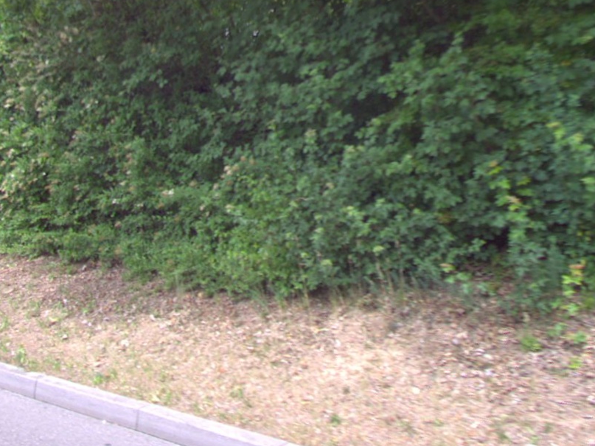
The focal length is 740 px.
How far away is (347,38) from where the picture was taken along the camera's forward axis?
16.5 feet

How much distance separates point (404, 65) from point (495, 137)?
0.73 m

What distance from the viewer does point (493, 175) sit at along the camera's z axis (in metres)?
4.62

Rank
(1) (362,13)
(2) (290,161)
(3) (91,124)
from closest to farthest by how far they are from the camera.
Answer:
(1) (362,13) < (2) (290,161) < (3) (91,124)

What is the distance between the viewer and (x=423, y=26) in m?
4.88

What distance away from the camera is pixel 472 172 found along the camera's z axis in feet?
16.1

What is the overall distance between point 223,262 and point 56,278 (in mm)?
2045

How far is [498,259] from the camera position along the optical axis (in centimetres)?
509

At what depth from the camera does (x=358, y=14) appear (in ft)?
16.9

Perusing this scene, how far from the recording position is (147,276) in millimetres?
6593

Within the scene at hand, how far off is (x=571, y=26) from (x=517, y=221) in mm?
1211

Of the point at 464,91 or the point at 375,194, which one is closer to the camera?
the point at 464,91

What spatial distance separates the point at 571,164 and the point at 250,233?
2.38 metres

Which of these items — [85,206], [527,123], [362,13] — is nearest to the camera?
[527,123]

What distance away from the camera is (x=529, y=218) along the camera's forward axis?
4497 mm

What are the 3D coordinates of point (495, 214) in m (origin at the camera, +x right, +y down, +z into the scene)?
(1.22, -0.06, 4.90)

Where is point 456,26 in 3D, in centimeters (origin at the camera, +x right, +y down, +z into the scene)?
(100, -123, 485)

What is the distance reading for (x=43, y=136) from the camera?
7191 mm

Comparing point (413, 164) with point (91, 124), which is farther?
point (91, 124)

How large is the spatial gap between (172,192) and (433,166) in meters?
2.16

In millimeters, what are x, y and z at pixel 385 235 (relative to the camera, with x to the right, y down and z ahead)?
(571, 77, 5055)

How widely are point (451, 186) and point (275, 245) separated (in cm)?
146
